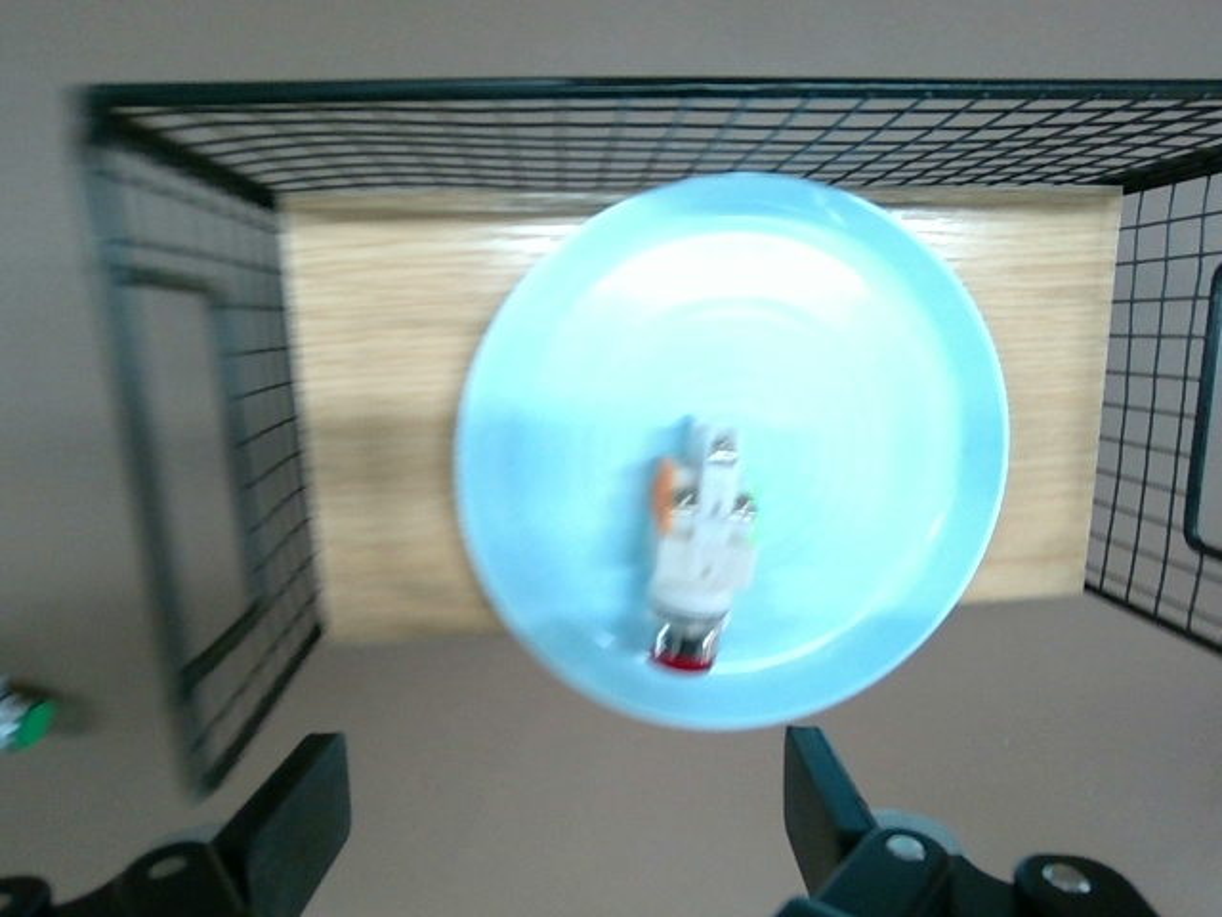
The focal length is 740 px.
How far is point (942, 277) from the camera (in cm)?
23.9
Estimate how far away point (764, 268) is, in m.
0.24
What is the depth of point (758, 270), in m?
0.24
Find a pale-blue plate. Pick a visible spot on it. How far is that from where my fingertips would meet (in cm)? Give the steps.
Where the fingertips would meet: at (570, 746), depth ≈ 16.4 cm
Pale-blue plate: at (766, 304), depth ≈ 24.2 cm
Forward = object depth - fingertip depth = 24.2 - 16.4 = 7.8 cm
Right of the fingertips ≈ 5.9 cm
Down from the fingertips ≈ -11.5 cm
Total distance = √(forward² + right² + down²) = √(7.8² + 5.9² + (-11.5)²) = 15.1 cm
